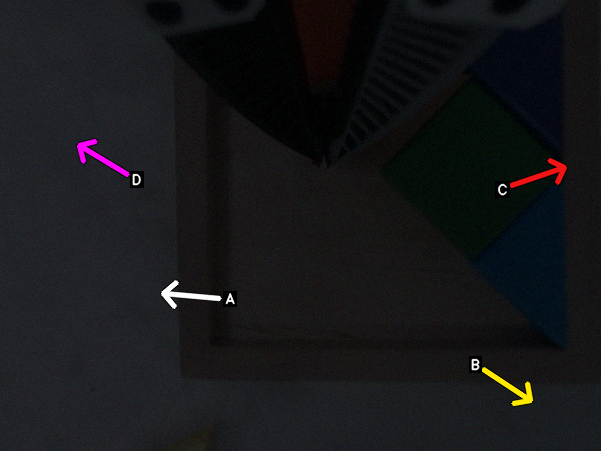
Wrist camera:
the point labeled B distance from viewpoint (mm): 116
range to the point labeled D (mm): 127
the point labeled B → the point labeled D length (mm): 147
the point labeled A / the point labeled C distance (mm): 113
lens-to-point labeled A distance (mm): 123
